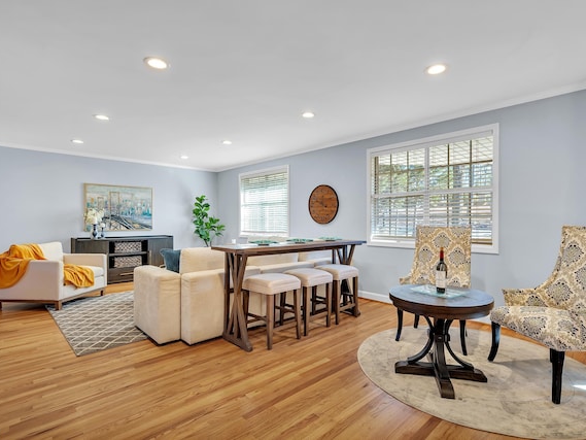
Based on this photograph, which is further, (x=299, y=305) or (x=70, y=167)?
(x=70, y=167)

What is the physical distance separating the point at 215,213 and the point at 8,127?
13.6 ft

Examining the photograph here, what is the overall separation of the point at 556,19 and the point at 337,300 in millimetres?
3020

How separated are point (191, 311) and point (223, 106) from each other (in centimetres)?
221

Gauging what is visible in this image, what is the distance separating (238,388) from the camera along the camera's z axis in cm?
219

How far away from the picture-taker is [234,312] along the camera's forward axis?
120 inches

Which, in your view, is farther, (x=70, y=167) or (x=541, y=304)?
(x=70, y=167)

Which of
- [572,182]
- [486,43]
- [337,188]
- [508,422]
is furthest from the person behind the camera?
[337,188]

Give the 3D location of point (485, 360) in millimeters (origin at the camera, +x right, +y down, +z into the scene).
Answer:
(1611, 1169, 2555)

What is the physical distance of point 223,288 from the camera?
3.20 meters

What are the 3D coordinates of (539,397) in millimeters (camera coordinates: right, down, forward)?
(1622, 1166, 1999)

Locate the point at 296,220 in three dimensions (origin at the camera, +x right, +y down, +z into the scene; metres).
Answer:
(0.07, 0.00, 5.91)

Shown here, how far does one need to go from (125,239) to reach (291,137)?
3728 millimetres

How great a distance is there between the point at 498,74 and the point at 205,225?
625cm

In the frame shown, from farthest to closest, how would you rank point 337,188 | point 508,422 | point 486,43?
point 337,188 → point 486,43 → point 508,422

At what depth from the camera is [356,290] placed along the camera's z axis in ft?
12.6

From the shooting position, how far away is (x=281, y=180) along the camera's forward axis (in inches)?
247

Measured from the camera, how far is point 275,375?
2.38m

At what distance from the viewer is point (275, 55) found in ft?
7.99

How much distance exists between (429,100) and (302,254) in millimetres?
2404

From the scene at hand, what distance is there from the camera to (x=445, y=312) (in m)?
1.98

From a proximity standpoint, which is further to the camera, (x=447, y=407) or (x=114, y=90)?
(x=114, y=90)

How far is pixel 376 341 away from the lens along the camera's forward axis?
119 inches
